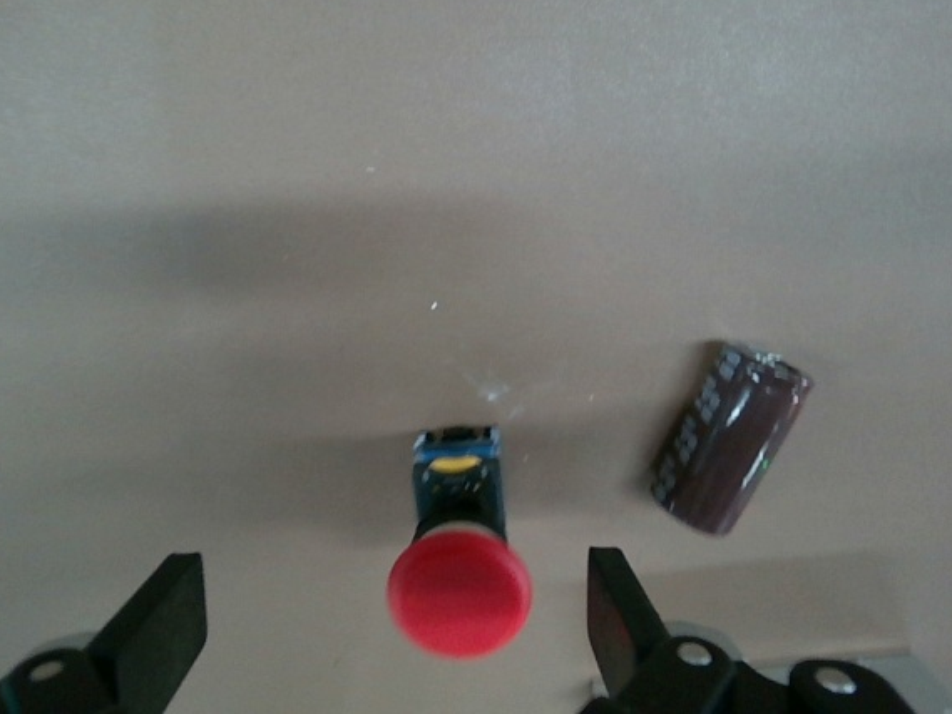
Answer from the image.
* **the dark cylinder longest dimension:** 0.063 m
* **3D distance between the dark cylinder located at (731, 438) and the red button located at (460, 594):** 0.104 m
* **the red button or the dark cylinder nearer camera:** the red button
